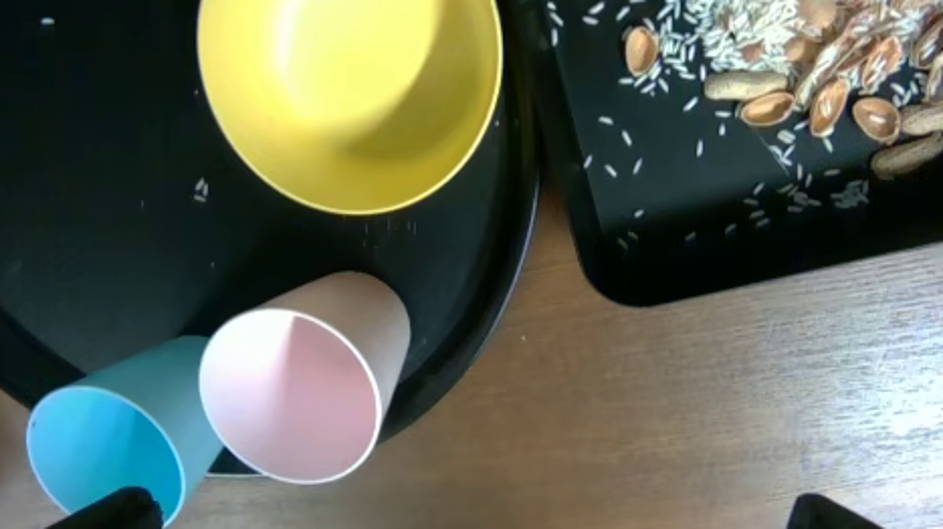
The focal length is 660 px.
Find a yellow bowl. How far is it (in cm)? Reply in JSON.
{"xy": [346, 27], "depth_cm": 28.4}
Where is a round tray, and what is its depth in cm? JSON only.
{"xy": [81, 233], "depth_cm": 34.7}
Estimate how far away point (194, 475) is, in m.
0.291
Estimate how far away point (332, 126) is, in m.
0.296
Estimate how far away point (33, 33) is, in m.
0.316
